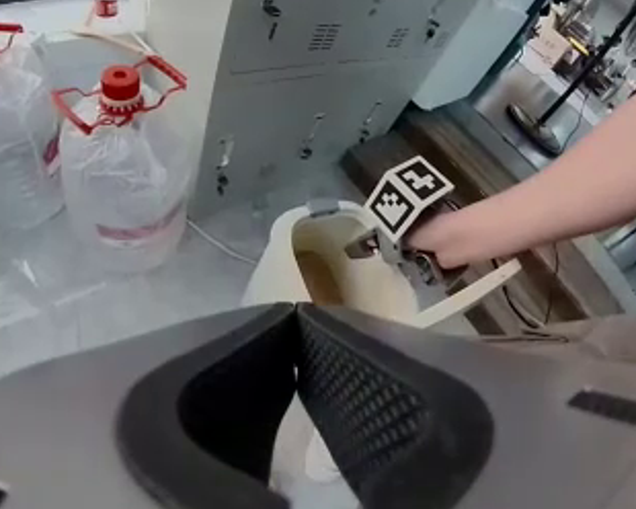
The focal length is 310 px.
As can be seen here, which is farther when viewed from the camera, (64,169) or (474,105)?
(474,105)

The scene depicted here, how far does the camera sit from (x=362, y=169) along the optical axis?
1132mm

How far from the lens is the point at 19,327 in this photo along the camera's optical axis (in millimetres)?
577

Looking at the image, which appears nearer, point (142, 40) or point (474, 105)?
point (142, 40)

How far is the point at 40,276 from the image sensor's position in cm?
63.5

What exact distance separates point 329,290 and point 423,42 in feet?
2.551

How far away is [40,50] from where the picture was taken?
0.436 meters

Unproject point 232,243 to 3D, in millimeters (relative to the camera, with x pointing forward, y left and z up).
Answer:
(901, 249, 27)

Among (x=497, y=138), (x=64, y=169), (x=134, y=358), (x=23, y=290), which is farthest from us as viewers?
(x=497, y=138)

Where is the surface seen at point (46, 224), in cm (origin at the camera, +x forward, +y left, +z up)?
(67.4, 73.5, 2.9)

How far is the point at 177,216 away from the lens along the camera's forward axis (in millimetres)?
666

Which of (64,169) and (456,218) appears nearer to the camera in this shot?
(456,218)

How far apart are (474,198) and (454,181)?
0.108m

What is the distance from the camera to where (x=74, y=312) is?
0.654 meters

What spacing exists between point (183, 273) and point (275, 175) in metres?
0.405

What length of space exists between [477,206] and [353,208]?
28.3cm

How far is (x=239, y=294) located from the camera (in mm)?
860

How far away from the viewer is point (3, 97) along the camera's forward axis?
33.6cm

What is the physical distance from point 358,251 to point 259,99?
370mm

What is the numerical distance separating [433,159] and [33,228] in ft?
4.754

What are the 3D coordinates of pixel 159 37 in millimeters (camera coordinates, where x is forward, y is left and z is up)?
(548, 383, 495)

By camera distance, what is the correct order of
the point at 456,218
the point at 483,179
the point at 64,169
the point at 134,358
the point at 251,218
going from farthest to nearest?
the point at 483,179
the point at 251,218
the point at 64,169
the point at 456,218
the point at 134,358

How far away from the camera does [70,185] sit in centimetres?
44.5
